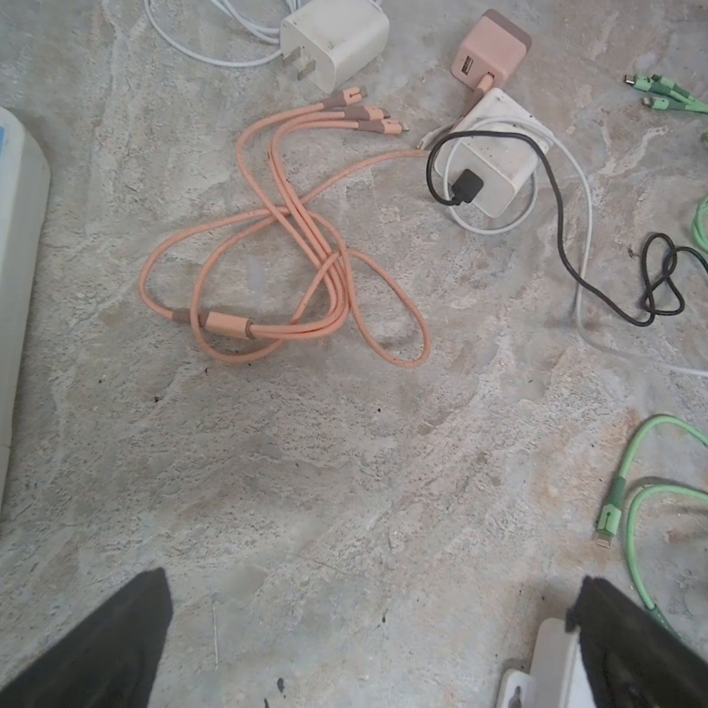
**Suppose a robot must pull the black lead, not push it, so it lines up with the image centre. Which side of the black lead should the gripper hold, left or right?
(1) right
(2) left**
2

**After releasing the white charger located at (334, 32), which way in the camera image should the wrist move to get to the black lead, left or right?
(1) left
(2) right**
2

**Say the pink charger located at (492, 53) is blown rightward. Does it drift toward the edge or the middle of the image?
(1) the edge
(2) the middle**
1

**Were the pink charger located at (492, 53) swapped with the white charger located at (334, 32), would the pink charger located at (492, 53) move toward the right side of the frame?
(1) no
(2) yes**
1

